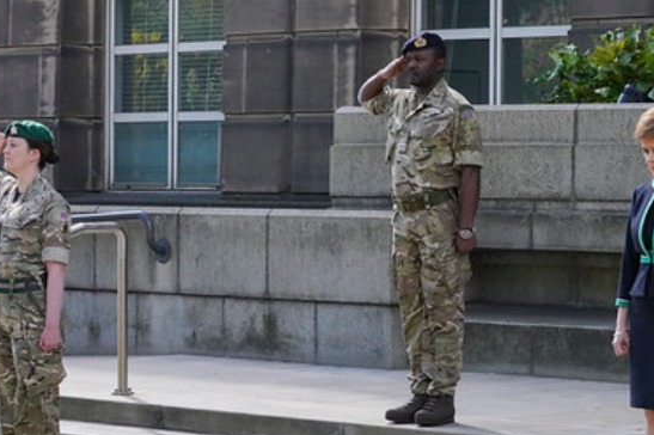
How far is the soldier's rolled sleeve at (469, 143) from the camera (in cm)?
1247.7
